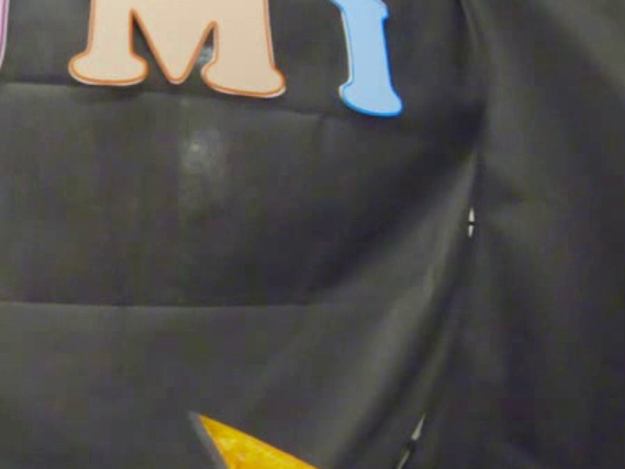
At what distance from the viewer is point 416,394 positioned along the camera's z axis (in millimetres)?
967

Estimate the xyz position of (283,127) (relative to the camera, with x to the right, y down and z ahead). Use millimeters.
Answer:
(-38, -196, 730)

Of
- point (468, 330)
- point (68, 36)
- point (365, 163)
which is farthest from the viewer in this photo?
point (468, 330)

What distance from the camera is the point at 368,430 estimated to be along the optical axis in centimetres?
89.6

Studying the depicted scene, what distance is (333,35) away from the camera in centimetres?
77.7

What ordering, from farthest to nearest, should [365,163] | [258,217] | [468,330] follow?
1. [468,330]
2. [365,163]
3. [258,217]

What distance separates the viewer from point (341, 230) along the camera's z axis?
814mm

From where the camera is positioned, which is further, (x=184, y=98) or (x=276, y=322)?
(x=276, y=322)

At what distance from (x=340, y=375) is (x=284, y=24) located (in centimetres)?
71.9

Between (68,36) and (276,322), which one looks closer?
(68,36)

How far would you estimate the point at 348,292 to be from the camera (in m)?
0.841

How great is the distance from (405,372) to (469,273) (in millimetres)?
298

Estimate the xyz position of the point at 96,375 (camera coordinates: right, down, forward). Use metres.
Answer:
(-0.311, 0.250, 0.604)

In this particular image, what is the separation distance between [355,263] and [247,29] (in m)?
0.491

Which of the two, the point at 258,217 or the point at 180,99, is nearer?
the point at 180,99

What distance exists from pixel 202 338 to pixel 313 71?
54.4 cm

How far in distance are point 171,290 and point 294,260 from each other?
216mm

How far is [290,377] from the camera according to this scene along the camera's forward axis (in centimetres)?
78.6

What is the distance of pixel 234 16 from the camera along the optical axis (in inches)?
26.09

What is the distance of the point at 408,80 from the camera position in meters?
0.881

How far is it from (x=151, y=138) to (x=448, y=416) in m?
0.987

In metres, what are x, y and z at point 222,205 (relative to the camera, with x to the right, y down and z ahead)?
(-0.138, -0.051, 0.690)

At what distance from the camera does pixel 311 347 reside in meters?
0.804
